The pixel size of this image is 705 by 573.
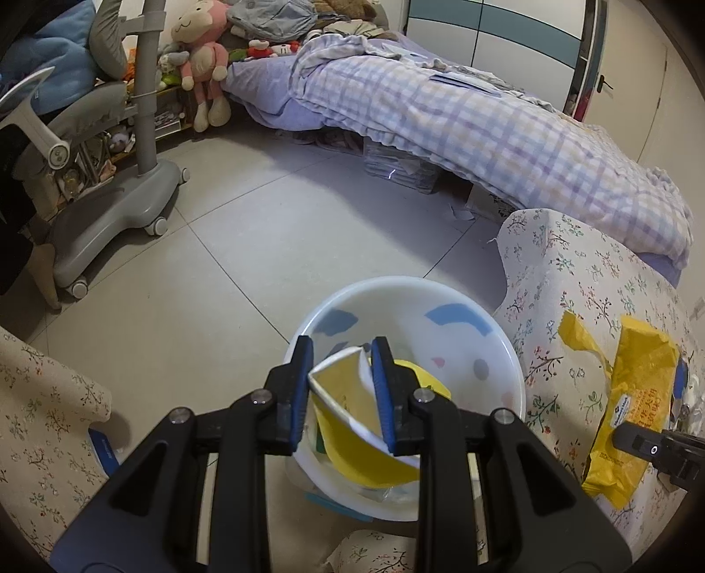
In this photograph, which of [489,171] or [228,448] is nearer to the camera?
[228,448]

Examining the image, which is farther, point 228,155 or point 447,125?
point 228,155

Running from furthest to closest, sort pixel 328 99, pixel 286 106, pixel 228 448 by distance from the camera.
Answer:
pixel 286 106
pixel 328 99
pixel 228 448

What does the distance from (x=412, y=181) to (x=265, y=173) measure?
518 millimetres

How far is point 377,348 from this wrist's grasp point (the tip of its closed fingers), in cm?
2.8

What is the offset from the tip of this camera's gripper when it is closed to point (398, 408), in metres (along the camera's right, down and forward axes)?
(0.017, 0.004, -0.058)

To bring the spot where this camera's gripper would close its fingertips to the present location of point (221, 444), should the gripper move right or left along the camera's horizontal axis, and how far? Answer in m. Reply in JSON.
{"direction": "left", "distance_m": 0.031}

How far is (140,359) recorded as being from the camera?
43.2cm

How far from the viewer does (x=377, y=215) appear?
772 millimetres

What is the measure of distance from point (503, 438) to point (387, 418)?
0.04m

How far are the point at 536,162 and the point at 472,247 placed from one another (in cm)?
36.3

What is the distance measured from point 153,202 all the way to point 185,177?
0.842ft

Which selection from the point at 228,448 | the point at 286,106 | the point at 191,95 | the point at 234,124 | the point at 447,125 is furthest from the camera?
the point at 234,124

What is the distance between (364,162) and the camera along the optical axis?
35.87 inches

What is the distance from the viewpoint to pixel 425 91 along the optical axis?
19.18 inches

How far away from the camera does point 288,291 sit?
58.1 cm

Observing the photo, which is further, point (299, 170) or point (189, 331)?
point (299, 170)

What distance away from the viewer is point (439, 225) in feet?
2.54

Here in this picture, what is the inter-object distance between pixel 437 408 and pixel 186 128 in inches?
64.08

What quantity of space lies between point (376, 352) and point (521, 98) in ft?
3.15

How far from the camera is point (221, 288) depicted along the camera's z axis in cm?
56.8

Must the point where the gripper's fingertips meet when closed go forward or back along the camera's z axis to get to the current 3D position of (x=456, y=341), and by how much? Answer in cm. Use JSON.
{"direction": "forward", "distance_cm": 10.7}

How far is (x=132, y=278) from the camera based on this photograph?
1.837 ft

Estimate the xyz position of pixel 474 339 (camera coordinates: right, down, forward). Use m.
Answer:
(0.118, 0.055, 0.217)

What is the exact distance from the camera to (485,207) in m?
0.80

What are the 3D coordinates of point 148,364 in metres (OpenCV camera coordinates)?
(-0.395, 0.177, 0.431)

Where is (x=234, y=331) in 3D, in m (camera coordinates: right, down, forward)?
(-0.215, 0.107, 0.507)
